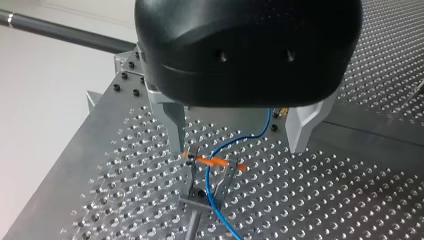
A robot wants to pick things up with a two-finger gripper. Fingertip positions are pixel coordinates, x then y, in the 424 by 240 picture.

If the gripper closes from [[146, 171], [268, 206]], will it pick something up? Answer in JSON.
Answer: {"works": true}

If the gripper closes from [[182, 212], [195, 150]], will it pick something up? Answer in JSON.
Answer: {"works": true}

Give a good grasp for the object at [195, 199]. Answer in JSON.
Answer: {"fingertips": [[163, 179], [251, 191]]}

